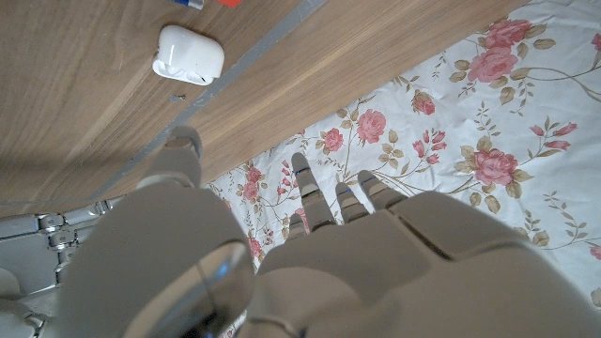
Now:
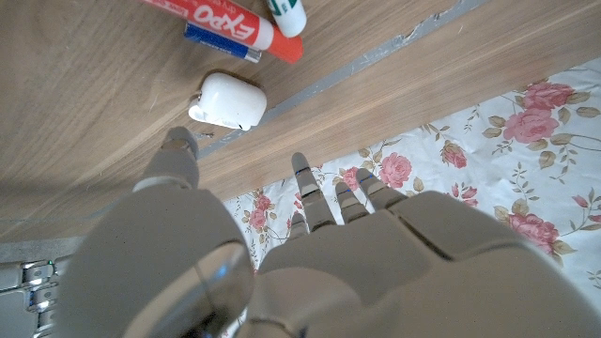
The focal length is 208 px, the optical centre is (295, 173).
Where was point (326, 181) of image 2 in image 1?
[309, 146]
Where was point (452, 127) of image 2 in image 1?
[421, 76]
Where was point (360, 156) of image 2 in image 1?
[338, 117]
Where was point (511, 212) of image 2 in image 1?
[476, 150]
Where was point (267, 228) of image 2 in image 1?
[259, 198]
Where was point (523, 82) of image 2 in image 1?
[484, 21]
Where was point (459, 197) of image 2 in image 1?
[430, 142]
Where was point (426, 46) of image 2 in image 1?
out of view
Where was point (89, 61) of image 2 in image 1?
[53, 19]
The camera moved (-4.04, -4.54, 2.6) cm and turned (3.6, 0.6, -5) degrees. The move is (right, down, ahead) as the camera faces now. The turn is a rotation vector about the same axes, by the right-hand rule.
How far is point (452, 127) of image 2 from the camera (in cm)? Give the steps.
Match in image 1: (421, 76)
Lens distortion: small, but non-square pixels can throw off triangulation
Depth ≈ 38.5 cm
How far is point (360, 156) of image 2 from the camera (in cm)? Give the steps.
Match in image 1: (338, 117)
Lens distortion: small
Corrected for the turn = (338, 117) rotated by (-3.6, -0.6, 5) degrees = (339, 135)
Shift in x = 339 − 360 = -21 px
Pixels from centre = 339 − 295 = 44 px
Depth = (focal length × move right − pixels from centre × move ahead) / shift = (208 × (-4.04) − 44 × 2.6) / (-21) = (-840.32 − 114.4) / (-21) = -954.72 / (-21) = 45.5 cm
